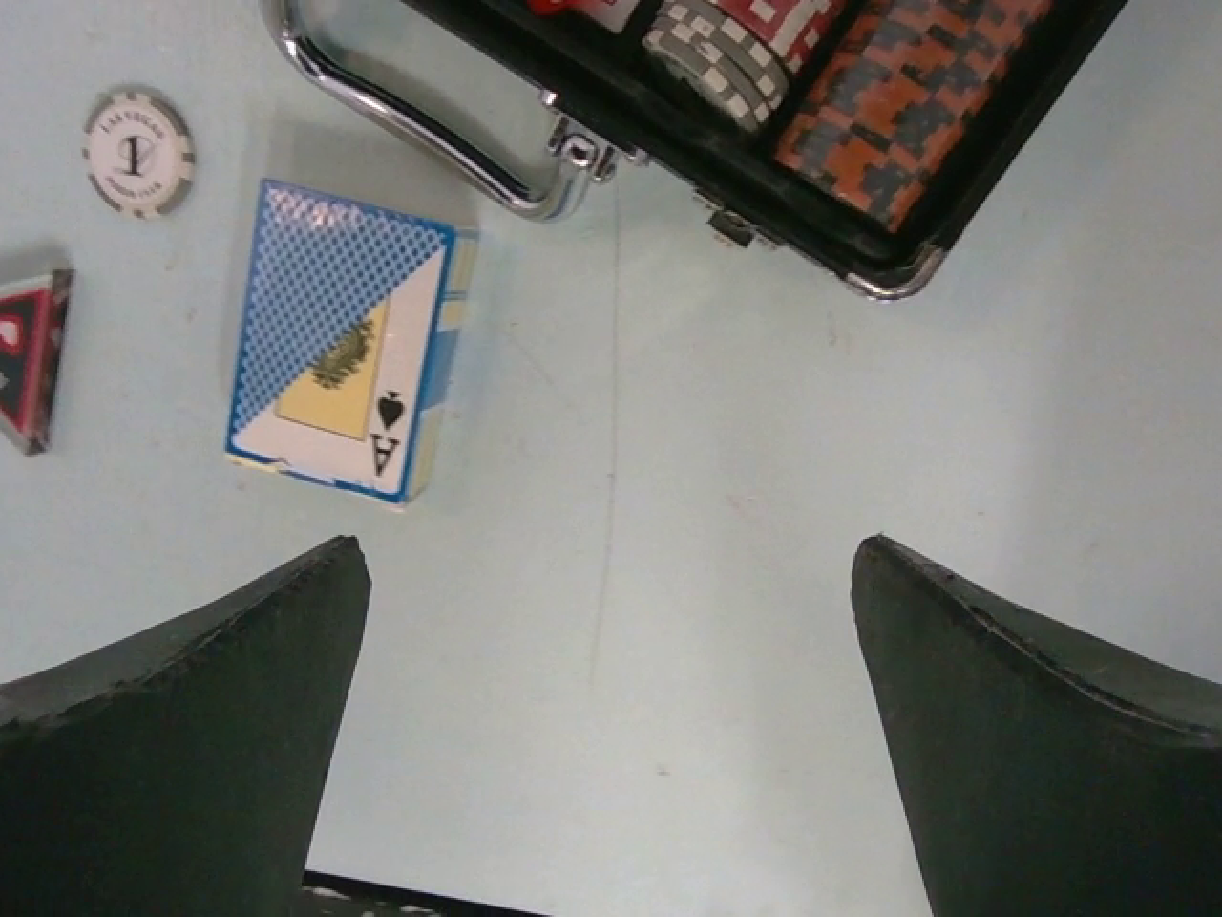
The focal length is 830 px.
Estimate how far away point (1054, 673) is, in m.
0.084
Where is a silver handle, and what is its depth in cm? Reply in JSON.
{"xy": [583, 157], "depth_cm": 22.5}
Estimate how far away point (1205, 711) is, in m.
0.071
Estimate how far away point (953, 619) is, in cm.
10.4
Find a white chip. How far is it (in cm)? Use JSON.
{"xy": [140, 142], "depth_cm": 27.2}
